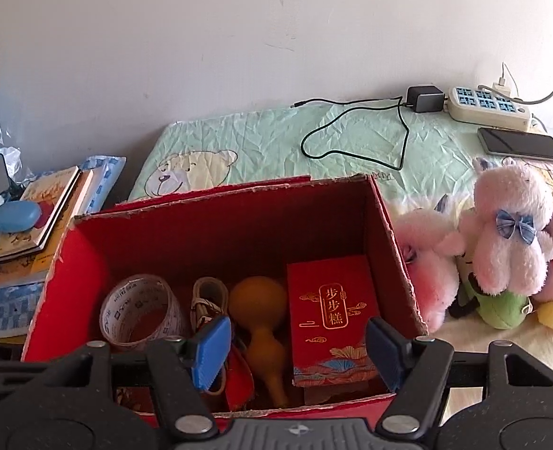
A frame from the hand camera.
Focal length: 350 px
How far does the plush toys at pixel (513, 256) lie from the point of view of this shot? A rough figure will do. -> 25 cm from the camera.
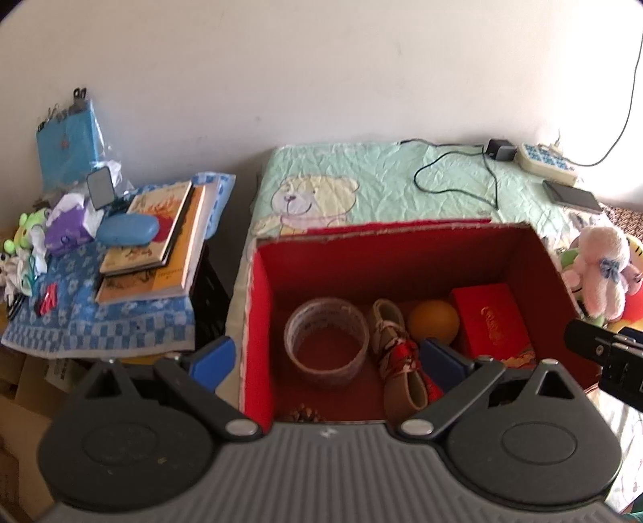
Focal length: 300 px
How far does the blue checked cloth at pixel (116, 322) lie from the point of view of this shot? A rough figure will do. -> 38 cm from the camera.
